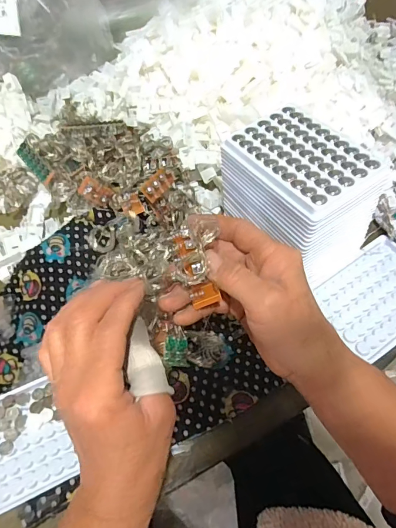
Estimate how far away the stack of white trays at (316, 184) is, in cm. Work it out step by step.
Endpoints: (224, 141), (358, 252)
True size ≈ 17.8 cm
Apparent size = √((358 - 224)² + (252 - 141)²) = 174 px
Focal length ≈ 380 px
Distance from the camera = focal length · true size / apparent size = 380 · 17.8 / 174 = 38.9 cm
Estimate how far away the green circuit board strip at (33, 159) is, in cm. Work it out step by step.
Endpoints: (19, 145), (47, 177)
True size ≈ 5.3 cm
Apparent size = √((47 - 19)² + (177 - 145)²) = 43 px
Distance from the camera = focal length · true size / apparent size = 380 · 5.3 / 43 = 46.8 cm
